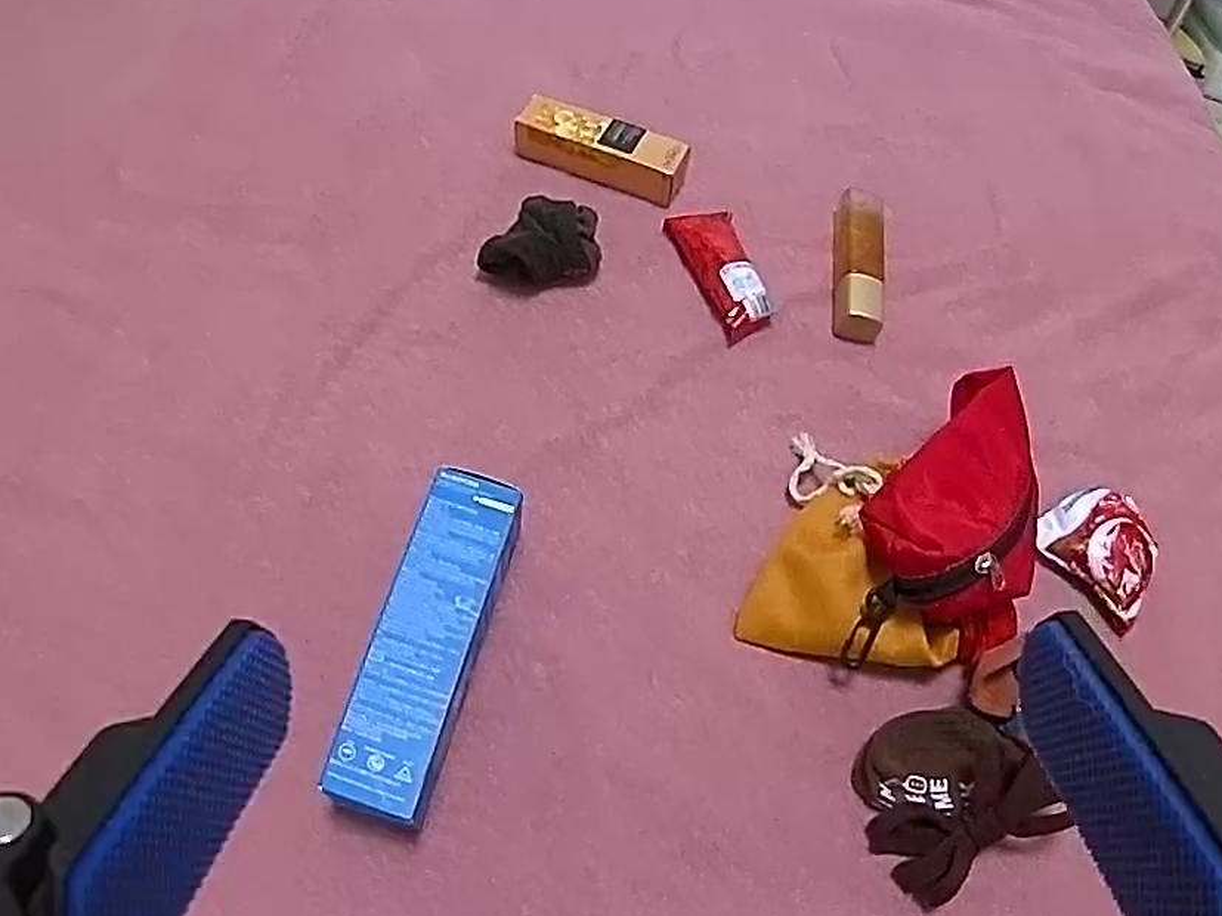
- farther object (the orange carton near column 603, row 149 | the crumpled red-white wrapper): orange carton
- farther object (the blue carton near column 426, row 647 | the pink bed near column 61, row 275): pink bed
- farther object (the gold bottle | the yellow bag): gold bottle
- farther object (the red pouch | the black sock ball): black sock ball
